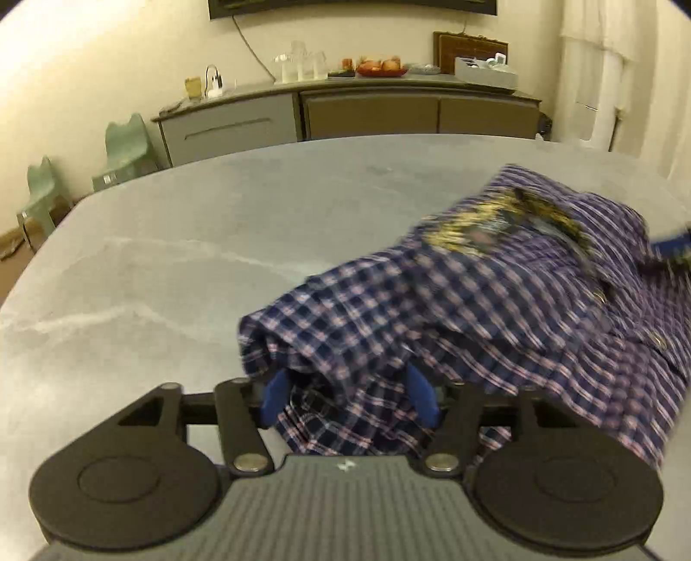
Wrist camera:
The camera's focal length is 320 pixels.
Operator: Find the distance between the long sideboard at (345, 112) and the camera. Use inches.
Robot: 45.4 in
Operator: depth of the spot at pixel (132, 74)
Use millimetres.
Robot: 1090 mm
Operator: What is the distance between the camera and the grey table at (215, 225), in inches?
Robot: 11.3 in
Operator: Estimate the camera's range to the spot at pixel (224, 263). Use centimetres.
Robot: 24.4 cm
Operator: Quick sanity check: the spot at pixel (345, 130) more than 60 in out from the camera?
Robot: no
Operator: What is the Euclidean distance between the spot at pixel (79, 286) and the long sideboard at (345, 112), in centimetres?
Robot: 117.9 cm
